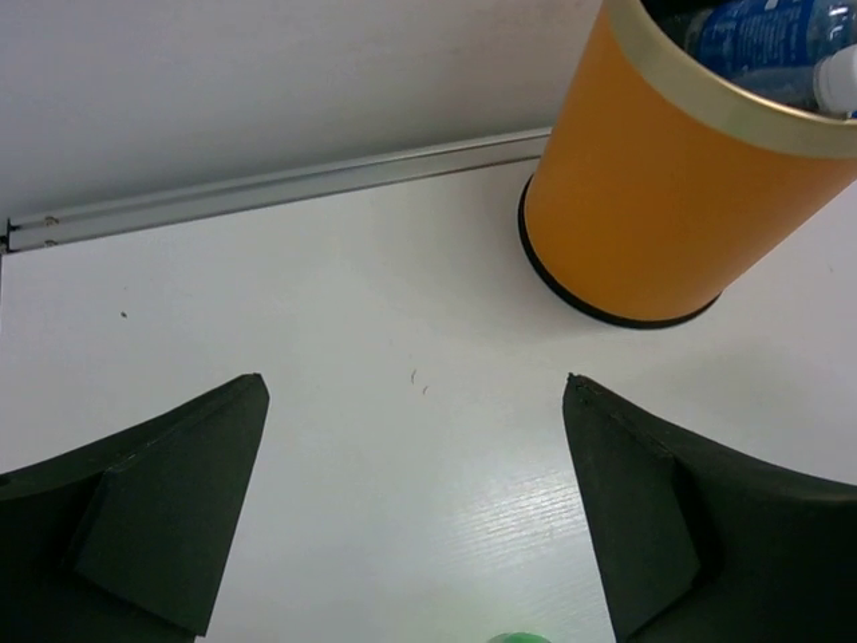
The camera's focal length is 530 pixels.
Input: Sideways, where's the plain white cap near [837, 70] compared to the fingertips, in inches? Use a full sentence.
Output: Measured left/right from the fingertips, the plain white cap near [837, 70] sits 8.7in right.
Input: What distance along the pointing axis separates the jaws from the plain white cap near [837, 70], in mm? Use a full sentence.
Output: The gripper's remaining advance to be level with the plain white cap near [837, 70] is 193mm.
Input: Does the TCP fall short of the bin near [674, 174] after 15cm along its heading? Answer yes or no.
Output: yes
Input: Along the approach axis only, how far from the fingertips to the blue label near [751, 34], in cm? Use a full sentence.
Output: The forward offset of the blue label near [751, 34] from the gripper's fingertips along the gripper's pointing direction is 27.3cm.
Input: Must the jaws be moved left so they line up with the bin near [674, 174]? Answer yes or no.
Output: no
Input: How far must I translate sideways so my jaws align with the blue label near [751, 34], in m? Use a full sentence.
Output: Lining my fingers up with the blue label near [751, 34] takes a sideways move of 0.214m right.
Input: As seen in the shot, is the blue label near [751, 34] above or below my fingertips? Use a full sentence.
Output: In the shot, the blue label near [751, 34] is above the fingertips.
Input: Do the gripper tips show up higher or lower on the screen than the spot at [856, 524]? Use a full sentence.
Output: In the image, the gripper tips appear higher than the spot at [856, 524].
